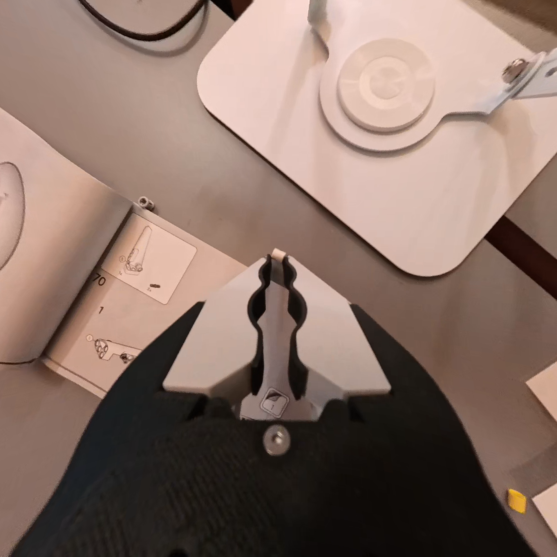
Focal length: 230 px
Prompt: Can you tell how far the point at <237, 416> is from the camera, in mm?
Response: 145mm from the camera.

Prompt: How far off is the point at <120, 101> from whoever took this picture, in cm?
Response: Around 17cm.

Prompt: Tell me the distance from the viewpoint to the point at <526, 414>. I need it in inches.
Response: 6in, roughly.

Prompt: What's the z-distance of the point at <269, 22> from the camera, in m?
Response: 0.17m from the camera.

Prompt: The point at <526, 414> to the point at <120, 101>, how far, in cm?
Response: Estimated: 35cm.

